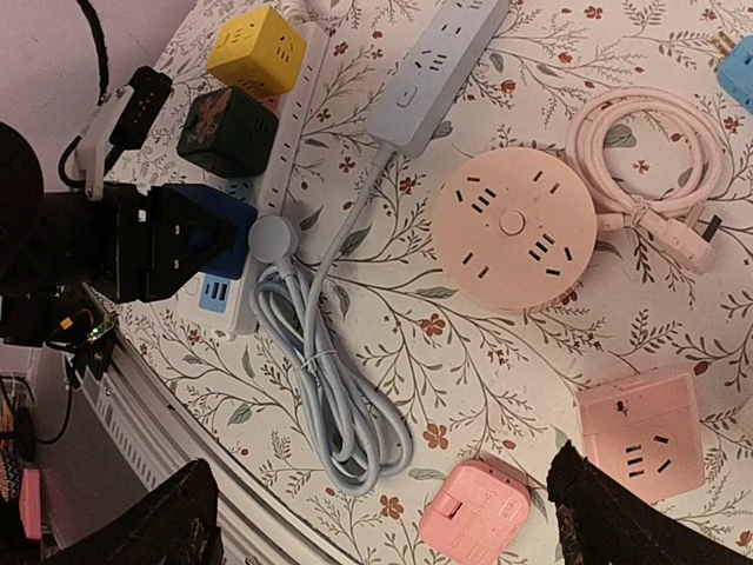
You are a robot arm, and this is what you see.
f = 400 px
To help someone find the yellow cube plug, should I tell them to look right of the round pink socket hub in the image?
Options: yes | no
no
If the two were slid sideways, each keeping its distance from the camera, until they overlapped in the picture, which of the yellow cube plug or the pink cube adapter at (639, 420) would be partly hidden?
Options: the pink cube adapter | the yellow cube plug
the yellow cube plug
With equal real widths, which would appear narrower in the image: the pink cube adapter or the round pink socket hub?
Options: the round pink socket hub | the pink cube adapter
the round pink socket hub
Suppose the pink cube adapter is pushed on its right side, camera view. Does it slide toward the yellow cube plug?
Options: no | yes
yes
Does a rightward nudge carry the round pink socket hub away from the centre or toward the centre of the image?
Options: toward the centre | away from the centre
away from the centre
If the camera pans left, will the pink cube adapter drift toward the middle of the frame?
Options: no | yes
no
